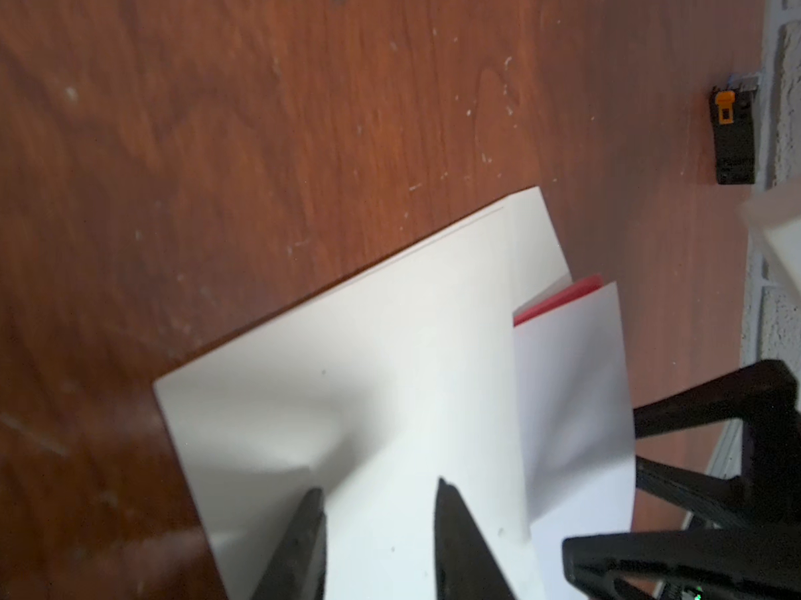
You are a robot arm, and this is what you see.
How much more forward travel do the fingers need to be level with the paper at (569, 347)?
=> Projected onto the approach axis, the distance from the fingertips to the paper at (569, 347) comes to 0.073 m.
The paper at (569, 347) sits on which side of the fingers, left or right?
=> In this image, the paper at (569, 347) sits on the gripper's right.
